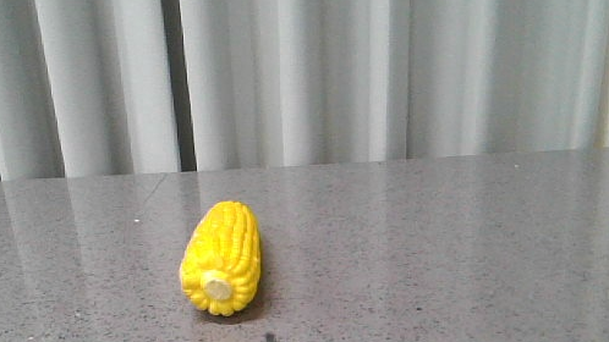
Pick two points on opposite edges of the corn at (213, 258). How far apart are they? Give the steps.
Real size ~ 5.3 cm
Opposite edges: (182, 258), (262, 258)
Size in pixels = 262 - 182 = 80 px
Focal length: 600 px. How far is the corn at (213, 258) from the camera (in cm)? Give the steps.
Distance from the camera = focal length * real size / size in pixels = 600 * 5.3 / 80 = 39.8 cm
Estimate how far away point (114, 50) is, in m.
0.763
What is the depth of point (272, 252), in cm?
48.8
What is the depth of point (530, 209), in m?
0.547
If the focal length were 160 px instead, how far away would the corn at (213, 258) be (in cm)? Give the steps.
Distance from the camera = focal length * real size / size in pixels = 160 * 5.3 / 80 = 10.6 cm
